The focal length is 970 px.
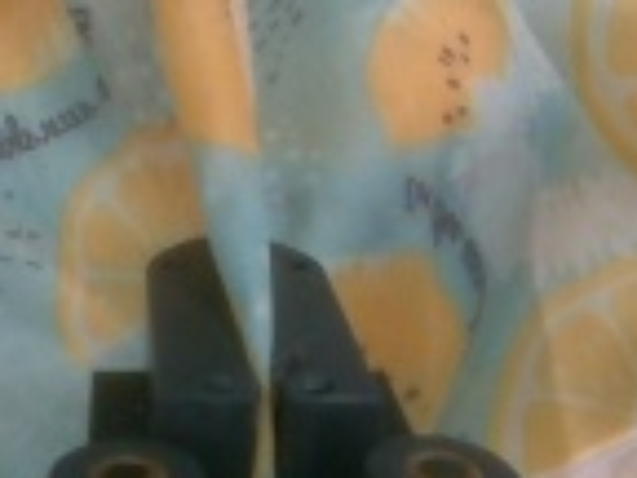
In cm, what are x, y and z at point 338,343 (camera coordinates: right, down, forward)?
(0.1, 0.9, 8.5)

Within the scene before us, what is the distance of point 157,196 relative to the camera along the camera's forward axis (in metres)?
0.12

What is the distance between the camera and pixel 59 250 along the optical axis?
122mm

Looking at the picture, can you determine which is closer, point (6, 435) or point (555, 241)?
point (6, 435)

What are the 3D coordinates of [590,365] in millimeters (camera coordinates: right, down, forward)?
(40, 19, 155)

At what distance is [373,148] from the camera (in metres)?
0.14

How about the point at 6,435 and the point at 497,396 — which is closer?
the point at 6,435

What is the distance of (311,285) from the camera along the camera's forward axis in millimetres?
94

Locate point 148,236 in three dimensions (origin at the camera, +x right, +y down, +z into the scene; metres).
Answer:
(-0.021, 0.000, 0.116)

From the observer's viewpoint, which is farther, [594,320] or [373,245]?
[594,320]

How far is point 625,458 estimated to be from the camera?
175 mm

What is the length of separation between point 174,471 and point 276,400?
0.042ft

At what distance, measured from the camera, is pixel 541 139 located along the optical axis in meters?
0.15

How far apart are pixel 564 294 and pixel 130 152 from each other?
7.1 centimetres

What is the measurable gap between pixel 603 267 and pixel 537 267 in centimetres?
1.1

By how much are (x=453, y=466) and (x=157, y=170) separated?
0.06m

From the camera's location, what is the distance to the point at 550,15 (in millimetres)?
151

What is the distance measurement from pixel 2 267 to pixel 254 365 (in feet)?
0.19

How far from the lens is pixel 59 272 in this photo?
0.12m

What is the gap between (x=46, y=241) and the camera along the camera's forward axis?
0.12 meters
